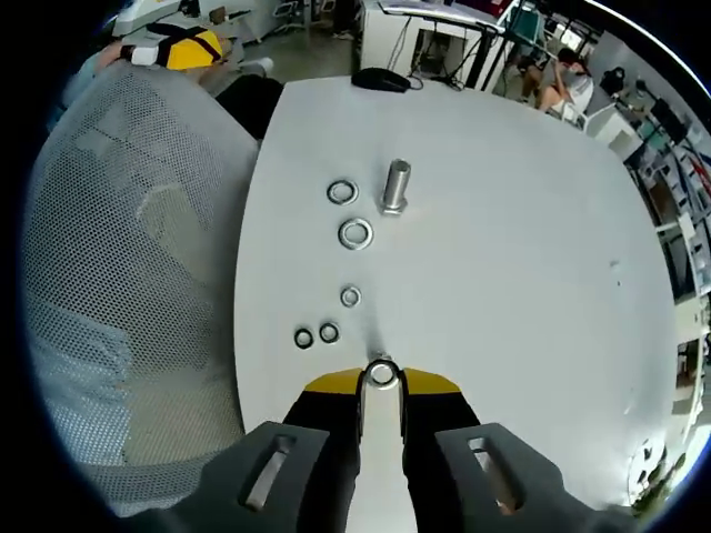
**Question:** Hey, which is nearer the camera, the spot at (452, 209) or the spot at (260, 354)?
Options: the spot at (452, 209) | the spot at (260, 354)
**Answer:** the spot at (260, 354)

**Question:** What's the distance to the spot at (547, 172) from the camera position?
Options: 179 cm | 56 cm | 100 cm | 31 cm
**Answer:** 31 cm

**Question:** Measure the spot at (406, 124) to the spot at (444, 180), straight line.
Options: 12 cm | 7 cm
**Answer:** 12 cm

**Question:** Assess if the spot at (406, 124) is at a larger distance from the camera than the spot at (288, 210).
Options: No | Yes
**Answer:** Yes

**Question:** distance camera the spot at (362, 132)
Options: 30 cm | 57 cm | 16 cm
**Answer:** 30 cm

**Question:** How far does the camera sit from the spot at (444, 180)?
Options: 28 cm | 54 cm
**Answer:** 28 cm

